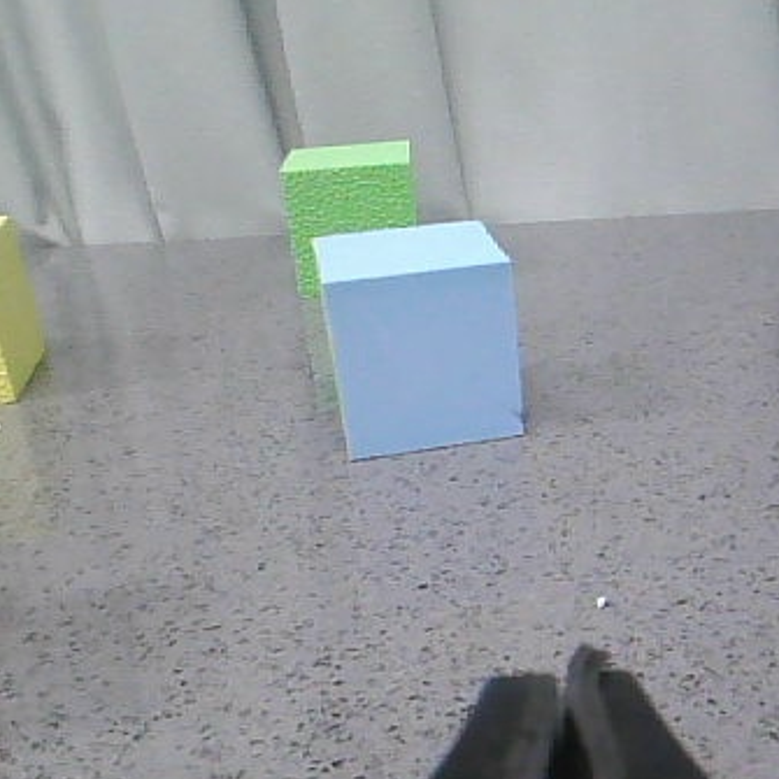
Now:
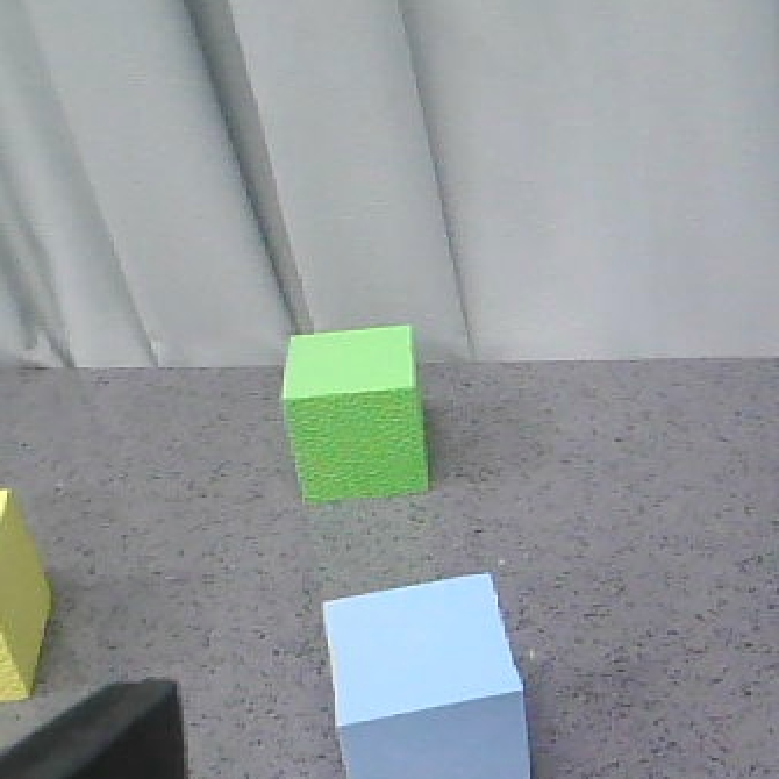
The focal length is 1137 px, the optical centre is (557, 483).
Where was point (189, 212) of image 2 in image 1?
[198, 66]
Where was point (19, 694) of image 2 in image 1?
[6, 395]
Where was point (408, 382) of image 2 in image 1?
[404, 160]
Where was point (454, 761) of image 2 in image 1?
[443, 351]
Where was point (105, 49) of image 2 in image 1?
out of view
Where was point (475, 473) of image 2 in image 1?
hidden
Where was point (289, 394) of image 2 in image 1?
[287, 168]
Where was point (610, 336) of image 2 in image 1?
[604, 195]
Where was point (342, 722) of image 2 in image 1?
[329, 282]
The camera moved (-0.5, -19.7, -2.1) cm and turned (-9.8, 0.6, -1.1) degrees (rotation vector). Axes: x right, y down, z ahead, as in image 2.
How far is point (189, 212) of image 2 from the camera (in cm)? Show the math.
Match in image 1: (198, 66)
Lens distortion: small
Without the rotation = (198, 66) rotated by (9.8, -0.6, 1.1) degrees = (165, -182)
Shift in y = -182 − 212 = -394 px
Pixels from centre = -182 − 483 = -665 px
Depth = (focal length × move down − pixels from centre × move ahead) / shift = (1137 × (-19.7) − (-665) × (-2.1)) / (-394) = (-22398.9 − 1396.5) / (-394) = -23795.4 / (-394) = 60.4 cm
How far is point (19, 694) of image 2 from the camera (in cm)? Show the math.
Match in image 1: (6, 395)
Lens distortion: small
Without the rotation = (6, 395) rotated by (9.8, -0.6, 1.1) degrees = (-22, 183)
Shift in y = 183 − 694 = -511 px
Pixels from centre = 183 − 483 = -300 px
Depth = (focal length × move down − pixels from centre × move ahead) / shift = (1137 × (-19.7) − (-300) × (-2.1)) / (-511) = (-22398.9 − 630) / (-511) = -23028.9 / (-511) = 45.1 cm
